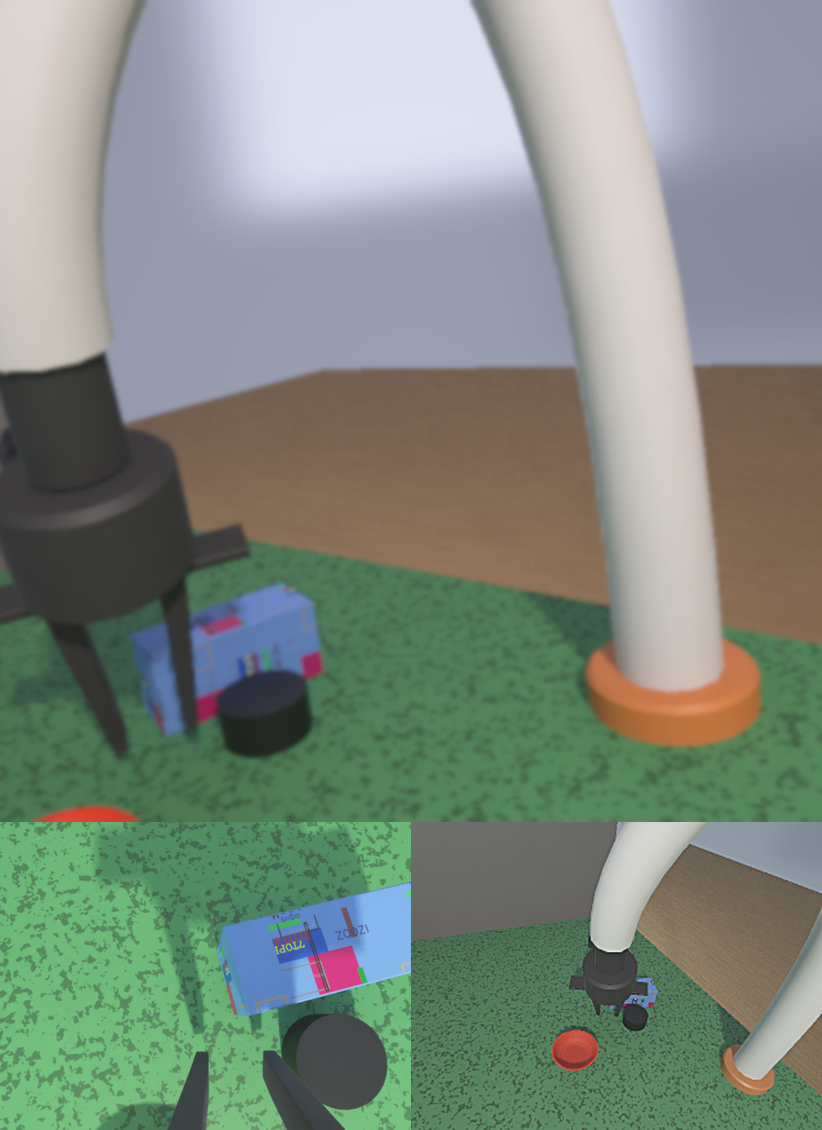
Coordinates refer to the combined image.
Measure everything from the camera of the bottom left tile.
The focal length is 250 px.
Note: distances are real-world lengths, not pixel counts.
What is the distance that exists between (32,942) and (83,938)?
1.35 inches

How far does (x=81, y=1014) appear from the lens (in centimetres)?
16.0

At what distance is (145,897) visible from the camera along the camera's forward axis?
0.173 meters

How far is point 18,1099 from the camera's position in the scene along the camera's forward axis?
5.96 inches

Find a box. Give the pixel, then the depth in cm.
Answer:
(316,949), 11.9 cm

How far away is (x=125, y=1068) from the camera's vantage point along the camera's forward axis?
156 mm

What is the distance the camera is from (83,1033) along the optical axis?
15.8cm

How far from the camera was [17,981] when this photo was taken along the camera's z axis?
16.2 cm

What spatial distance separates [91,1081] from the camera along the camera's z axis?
0.506ft

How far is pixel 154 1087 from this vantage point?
0.508 ft

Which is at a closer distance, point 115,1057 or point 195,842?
point 115,1057

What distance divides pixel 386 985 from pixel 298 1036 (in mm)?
81

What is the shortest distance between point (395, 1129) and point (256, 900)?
6.85 inches

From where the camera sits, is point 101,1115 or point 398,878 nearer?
point 101,1115

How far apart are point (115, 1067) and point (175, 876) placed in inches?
5.36

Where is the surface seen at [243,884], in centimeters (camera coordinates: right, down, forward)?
(2.8, -6.6, 17.7)

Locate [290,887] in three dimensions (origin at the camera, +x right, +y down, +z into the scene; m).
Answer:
(0.062, -0.064, 0.178)

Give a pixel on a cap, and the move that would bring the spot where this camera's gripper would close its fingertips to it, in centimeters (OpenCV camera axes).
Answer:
[337, 1058], offset (5.6, -0.4, -0.2)
